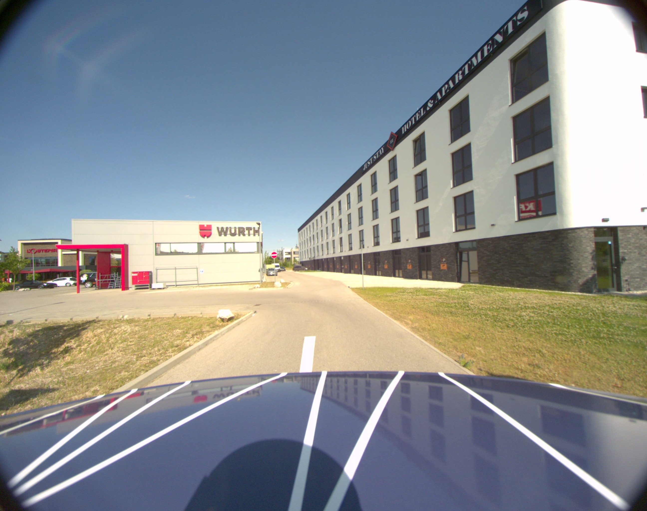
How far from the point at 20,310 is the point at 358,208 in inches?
1221

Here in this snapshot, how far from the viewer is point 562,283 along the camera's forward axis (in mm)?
10394

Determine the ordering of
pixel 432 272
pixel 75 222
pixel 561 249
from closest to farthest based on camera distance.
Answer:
pixel 561 249
pixel 432 272
pixel 75 222

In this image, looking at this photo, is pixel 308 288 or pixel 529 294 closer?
pixel 529 294

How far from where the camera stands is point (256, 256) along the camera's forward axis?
2473 cm

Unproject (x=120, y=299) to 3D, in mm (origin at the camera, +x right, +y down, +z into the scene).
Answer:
(-14331, 2924, 15920)

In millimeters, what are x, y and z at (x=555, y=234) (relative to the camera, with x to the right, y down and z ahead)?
(10728, -1077, 10553)

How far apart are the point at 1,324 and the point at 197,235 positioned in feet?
48.1

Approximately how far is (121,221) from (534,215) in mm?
31674

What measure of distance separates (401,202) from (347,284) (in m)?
9.67

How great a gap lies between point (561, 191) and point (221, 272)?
25.8 metres

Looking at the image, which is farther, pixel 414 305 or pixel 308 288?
pixel 308 288

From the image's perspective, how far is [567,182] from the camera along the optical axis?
10.1 m

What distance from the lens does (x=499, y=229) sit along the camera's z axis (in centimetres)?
1306

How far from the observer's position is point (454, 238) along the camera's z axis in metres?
16.1

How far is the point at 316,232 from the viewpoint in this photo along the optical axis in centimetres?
5619

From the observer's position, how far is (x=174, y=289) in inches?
821

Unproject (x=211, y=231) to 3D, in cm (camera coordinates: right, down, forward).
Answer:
(-1177, -274, 2357)

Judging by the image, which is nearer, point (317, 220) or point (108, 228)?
point (108, 228)

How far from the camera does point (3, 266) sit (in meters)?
5.81

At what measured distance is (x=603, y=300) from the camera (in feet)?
28.3

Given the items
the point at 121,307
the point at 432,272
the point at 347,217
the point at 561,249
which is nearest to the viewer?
the point at 561,249

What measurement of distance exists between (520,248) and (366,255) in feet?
60.5
